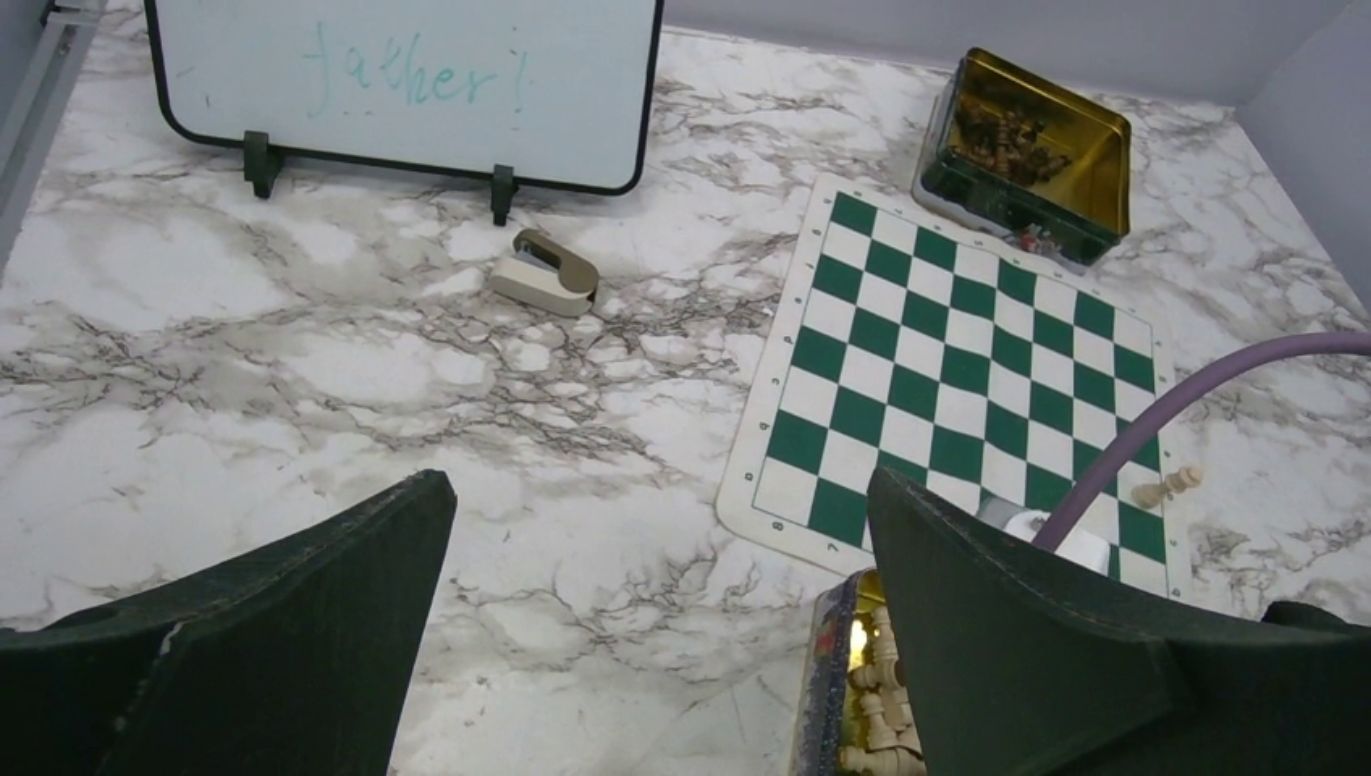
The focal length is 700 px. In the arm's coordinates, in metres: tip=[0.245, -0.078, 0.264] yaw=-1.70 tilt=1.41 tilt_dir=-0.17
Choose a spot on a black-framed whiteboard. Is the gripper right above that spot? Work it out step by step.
Black-framed whiteboard: pixel (404, 83)
Going straight down, the gripper lands at: (563, 674)
Error right in the image ≈ -0.133 m
Error up in the image ≈ 0.336 m
Image right, in the arm's axes = (cos(yaw), sin(yaw)) = (cos(-1.70), sin(-1.70)) = (-0.129, -0.992)
Image up, in the arm's axes = (-sin(yaw), cos(yaw)) = (0.992, -0.129)
Move = error right × image right + error up × image up = -0.133 × (-0.129, -0.992) + 0.336 × (0.992, -0.129) = (0.350, 0.089) m
Goal = tip + move = (0.245, -0.078) + (0.350, 0.089) = (0.595, 0.011) m
Distance to move = √(0.350² + 0.089²) = 0.361 m
Lined up (within 0.02 m)? 0.361 ≥ 0.02, so no
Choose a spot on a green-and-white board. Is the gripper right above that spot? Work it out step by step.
Green-and-white board: pixel (956, 358)
Going straight down, the gripper lands at: (563, 674)
Error right in the image ≈ 0.273 m
Error up in the image ≈ 0.230 m
Image right, in the arm's axes = (cos(yaw), sin(yaw)) = (cos(-1.70), sin(-1.70)) = (-0.129, -0.992)
Image up, in the arm's axes = (-sin(yaw), cos(yaw)) = (0.992, -0.129)
Move = error right × image right + error up × image up = 0.273 × (-0.129, -0.992) + 0.230 × (0.992, -0.129) = (0.193, -0.300) m
Goal = tip + move = (0.245, -0.078) + (0.193, -0.300) = (0.438, -0.378) m
Distance to move = √(0.193² + (-0.300)²) = 0.357 m
Lined up (within 0.02 m)? 0.357 ≥ 0.02, so no
